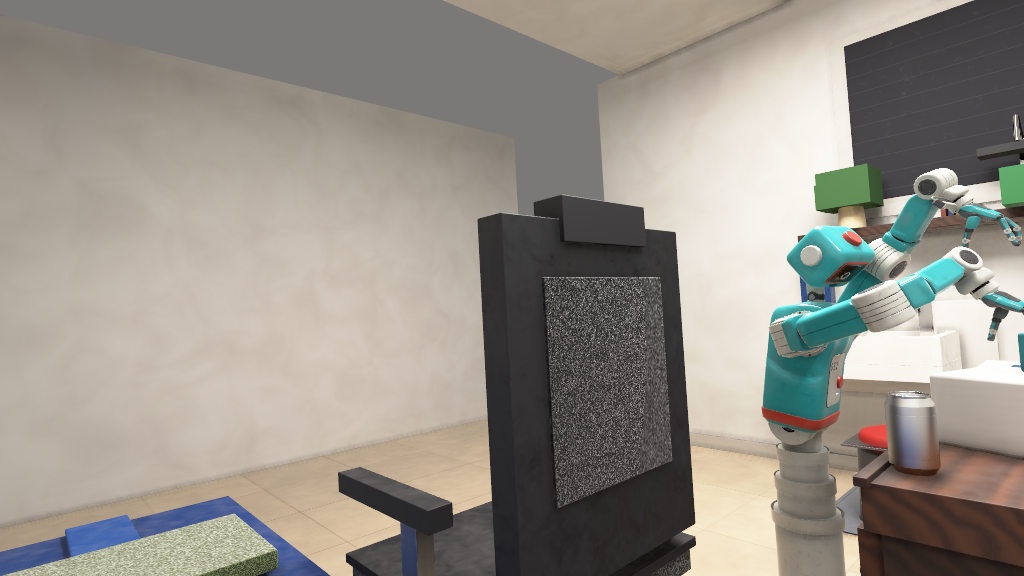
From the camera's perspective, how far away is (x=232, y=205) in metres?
3.98

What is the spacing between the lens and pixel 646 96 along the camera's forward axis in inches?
169.49

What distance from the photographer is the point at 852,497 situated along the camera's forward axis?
278.5 centimetres

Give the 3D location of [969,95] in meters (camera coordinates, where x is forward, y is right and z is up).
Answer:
(2.818, 2.399, 1.009)

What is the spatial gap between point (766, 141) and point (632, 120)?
1141 millimetres

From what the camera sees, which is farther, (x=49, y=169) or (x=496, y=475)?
(x=49, y=169)

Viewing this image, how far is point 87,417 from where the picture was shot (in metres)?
3.34

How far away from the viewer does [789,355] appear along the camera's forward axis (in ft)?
3.93

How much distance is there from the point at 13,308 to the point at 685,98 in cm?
459.3

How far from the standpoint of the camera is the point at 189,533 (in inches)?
43.30

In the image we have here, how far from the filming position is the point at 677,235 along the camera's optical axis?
411.3 cm

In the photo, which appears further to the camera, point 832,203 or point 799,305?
point 832,203

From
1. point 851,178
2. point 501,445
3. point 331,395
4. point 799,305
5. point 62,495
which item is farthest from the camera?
point 331,395

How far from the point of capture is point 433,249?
5154mm

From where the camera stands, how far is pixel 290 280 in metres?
4.23

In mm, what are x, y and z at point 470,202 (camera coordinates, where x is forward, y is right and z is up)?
(5498, -424, 875)

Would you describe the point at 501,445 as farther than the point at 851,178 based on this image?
No

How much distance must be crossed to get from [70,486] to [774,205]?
15.664 feet

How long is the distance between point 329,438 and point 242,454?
65.3 cm

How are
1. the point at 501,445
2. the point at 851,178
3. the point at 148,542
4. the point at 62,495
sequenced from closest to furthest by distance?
the point at 501,445
the point at 148,542
the point at 851,178
the point at 62,495

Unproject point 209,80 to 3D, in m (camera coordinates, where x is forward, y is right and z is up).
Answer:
(3.940, -2.217, 1.521)

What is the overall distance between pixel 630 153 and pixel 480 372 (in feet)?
8.39

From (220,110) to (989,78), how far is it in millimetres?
4771
